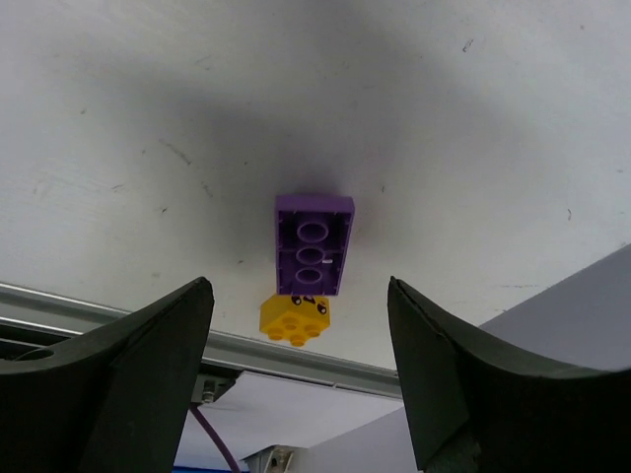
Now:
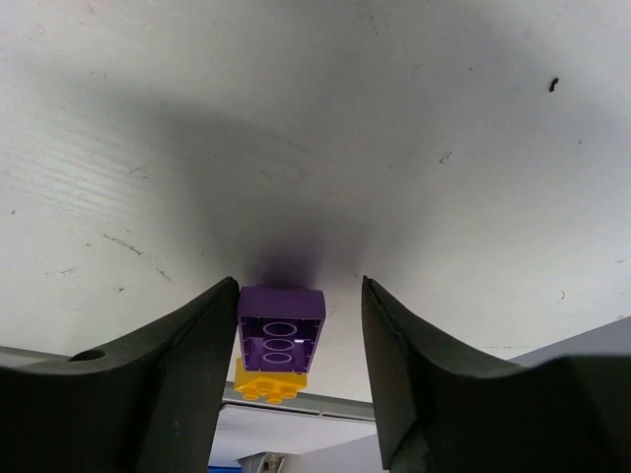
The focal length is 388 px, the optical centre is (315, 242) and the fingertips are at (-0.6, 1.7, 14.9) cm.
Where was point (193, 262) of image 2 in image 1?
[236, 173]
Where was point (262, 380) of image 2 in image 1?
[288, 316]
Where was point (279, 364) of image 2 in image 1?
[309, 285]
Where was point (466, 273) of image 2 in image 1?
[482, 187]
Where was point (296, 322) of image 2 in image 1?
[328, 220]
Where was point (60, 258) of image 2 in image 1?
[115, 168]
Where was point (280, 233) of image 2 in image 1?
[319, 134]
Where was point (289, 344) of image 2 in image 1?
[320, 254]
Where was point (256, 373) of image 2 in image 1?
[287, 301]
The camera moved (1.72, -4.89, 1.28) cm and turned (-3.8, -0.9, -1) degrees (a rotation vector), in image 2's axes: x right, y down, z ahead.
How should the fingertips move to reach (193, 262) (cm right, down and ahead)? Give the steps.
In image 1: (236, 173)
Lens distortion: small
Corrected for the turn = (236, 173) rotated by (3.8, 0.9, 1) degrees = (243, 145)
Parallax in y = 145 - 262 = -117 px
Pixels from centre = 145 - 242 = -97 px
Depth = (focal length * move down - pixels from centre * move ahead) / parallax = (388 * (-4.89) - (-97) * 1.28) / (-117) = (-1897.32 - (-124.16)) / (-117) = -1773.16 / (-117) = 15.2 cm
Right of the camera = (x - centre x) * depth / focal length = (193 - 315) * 15.2 / 388 = -4.8 cm
Down from the camera = (y - centre y) * depth / focal length = (262 - 242) * 15.2 / 388 = 0.8 cm
Offset = (right, down, depth) - fingertips = (-4.8, 0.8, 15.2) - (-0.6, 1.7, 14.9) = (-4.2, -0.9, 0.3) cm
Is that point where the fingertips would close? maybe
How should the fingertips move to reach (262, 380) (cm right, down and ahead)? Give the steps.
In image 1: (288, 316)
Lens distortion: small
Corrected for the turn = (288, 316) rotated by (3.8, 0.9, 1) degrees = (293, 289)
Parallax in y = 289 - 380 = -91 px
Pixels from centre = 289 - 242 = 47 px
Depth = (focal length * move down - pixels from centre * move ahead) / parallax = (388 * (-4.89) - 47 * 1.28) / (-91) = (-1897.32 - 60.16) / (-91) = -1957.48 / (-91) = 21.5 cm
Right of the camera = (x - centre x) * depth / focal length = (262 - 315) * 21.5 / 388 = -2.9 cm
Down from the camera = (y - centre y) * depth / focal length = (380 - 242) * 21.5 / 388 = 7.6 cm
Offset = (right, down, depth) - fingertips = (-2.9, 7.6, 21.5) - (-0.6, 1.7, 14.9) = (-2.3, 5.9, 6.6) cm
Is that point where the fingertips would close? no
